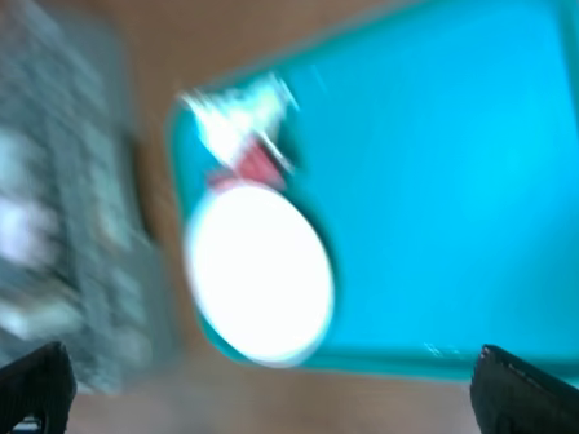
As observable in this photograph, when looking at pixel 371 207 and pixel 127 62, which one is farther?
pixel 127 62

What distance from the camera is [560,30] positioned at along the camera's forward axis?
299mm

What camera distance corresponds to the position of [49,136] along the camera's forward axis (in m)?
0.598

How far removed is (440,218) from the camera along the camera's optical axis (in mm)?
360

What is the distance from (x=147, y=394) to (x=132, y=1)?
57.9 centimetres

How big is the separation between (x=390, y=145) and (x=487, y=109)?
82mm

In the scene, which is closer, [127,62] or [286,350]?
[286,350]

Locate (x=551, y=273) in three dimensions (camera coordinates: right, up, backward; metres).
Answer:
(0.193, -0.042, -0.318)

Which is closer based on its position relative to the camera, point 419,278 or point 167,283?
point 419,278

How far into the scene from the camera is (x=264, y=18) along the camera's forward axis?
453 millimetres

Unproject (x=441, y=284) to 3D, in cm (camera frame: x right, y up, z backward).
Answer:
(12.9, -5.8, -36.3)

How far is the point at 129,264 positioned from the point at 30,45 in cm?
35.9

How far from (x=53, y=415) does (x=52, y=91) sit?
1.836ft

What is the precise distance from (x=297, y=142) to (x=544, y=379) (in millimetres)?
377

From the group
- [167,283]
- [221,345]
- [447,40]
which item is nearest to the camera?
[447,40]

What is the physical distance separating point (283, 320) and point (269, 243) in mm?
85

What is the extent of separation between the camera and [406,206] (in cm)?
37.6

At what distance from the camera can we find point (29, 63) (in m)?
0.605

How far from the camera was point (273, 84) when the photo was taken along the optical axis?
0.443m

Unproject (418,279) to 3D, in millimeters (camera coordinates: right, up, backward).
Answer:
(113, -55, -375)

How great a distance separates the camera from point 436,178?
1.180 ft

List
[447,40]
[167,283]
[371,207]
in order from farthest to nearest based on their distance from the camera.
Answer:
1. [167,283]
2. [371,207]
3. [447,40]

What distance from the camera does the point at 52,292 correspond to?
64.1 centimetres
